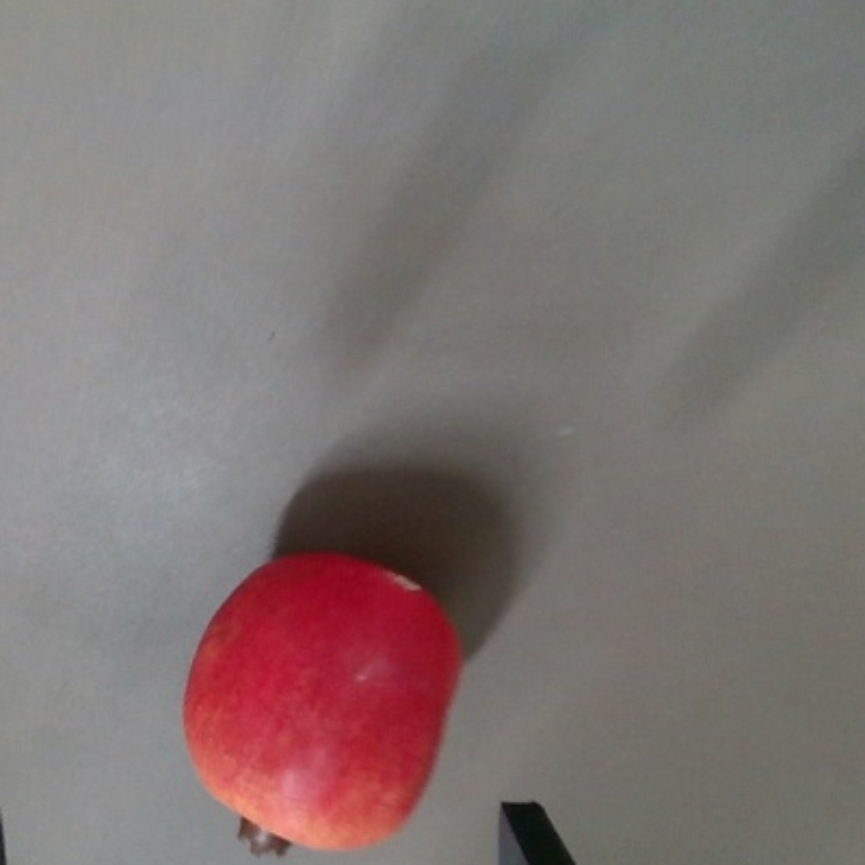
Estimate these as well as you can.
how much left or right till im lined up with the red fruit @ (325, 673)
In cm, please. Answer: Right: 1.5 centimeters.
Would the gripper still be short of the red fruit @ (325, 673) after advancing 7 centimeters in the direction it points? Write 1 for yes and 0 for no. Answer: 0
